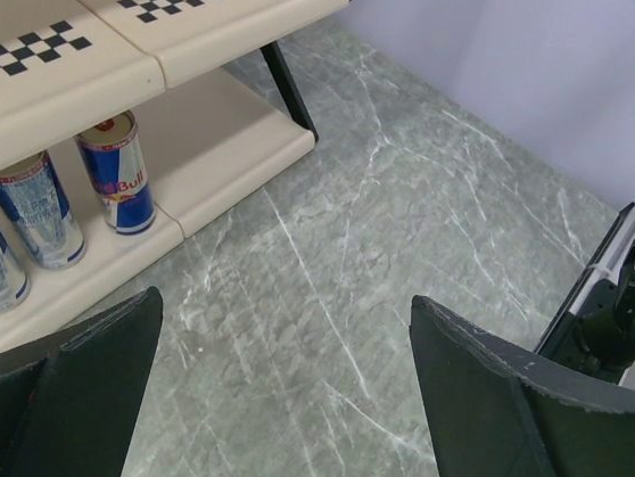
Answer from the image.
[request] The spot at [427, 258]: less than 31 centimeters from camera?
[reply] no
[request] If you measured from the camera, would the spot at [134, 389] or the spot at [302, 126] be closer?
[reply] the spot at [134, 389]
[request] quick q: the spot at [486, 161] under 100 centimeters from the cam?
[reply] yes
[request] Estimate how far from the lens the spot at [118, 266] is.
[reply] 44.6 centimeters
